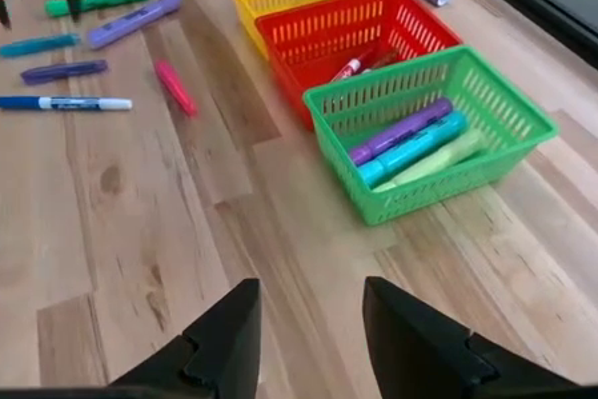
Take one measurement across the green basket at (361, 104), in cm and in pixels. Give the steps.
Real size ≈ 11.5 cm
Edge pixels: (410, 60), (459, 193)
Apparent size = √((459 − 410)² + (193 − 60)²) = 142 px
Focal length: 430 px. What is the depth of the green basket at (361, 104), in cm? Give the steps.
Distance = focal length × real size / apparent size = 430 × 11.5 / 142 = 34.8 cm
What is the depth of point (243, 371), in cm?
7.7
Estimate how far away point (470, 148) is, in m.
0.348
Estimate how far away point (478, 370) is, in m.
0.061
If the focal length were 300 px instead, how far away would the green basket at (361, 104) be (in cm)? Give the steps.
Distance = focal length × real size / apparent size = 300 × 11.5 / 142 = 24.3 cm
